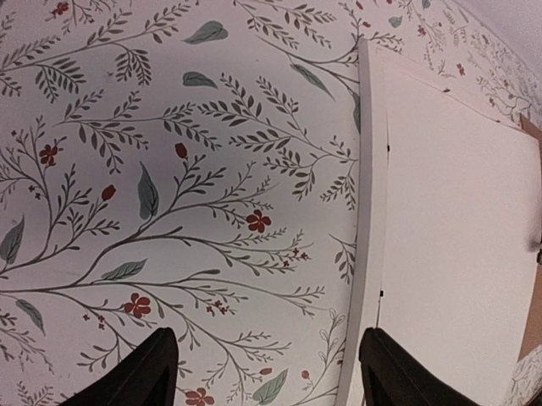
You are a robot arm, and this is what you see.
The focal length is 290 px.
Can you tell how much farther the camera is from point (x=314, y=256) than from point (x=42, y=169) (inches)? Leave out the unit. 2.0
Can you tell how much farther the camera is from point (x=490, y=277) than from point (x=174, y=209) (inches)? Leave out the unit. 3.9
Can you tell how much farther the camera is from point (x=273, y=75) than from point (x=160, y=313) (inches)? Leave out the unit. 1.3
If I'm looking through this camera, how far away is point (x=309, y=116) (inches)? Leave out the unit. 7.7
